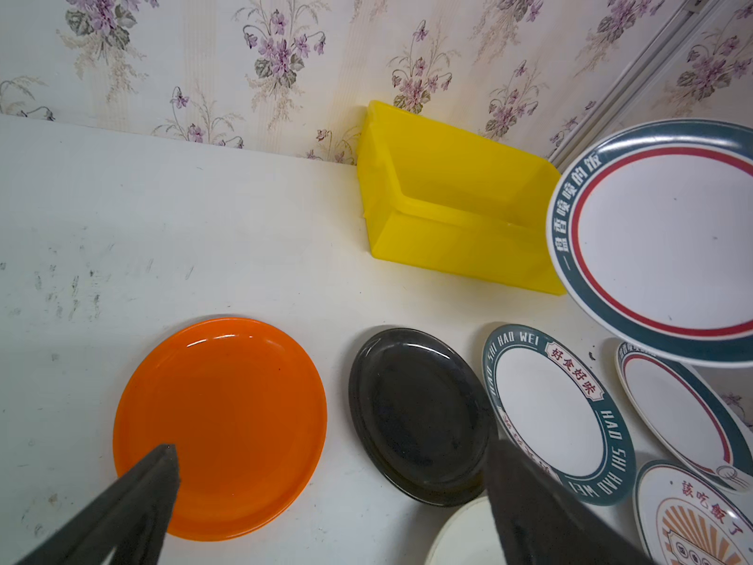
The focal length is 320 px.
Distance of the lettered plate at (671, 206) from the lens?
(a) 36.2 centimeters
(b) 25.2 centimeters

b

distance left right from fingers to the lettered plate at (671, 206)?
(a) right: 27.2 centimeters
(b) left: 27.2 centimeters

a

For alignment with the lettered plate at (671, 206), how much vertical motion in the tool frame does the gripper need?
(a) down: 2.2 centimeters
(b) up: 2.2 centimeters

b

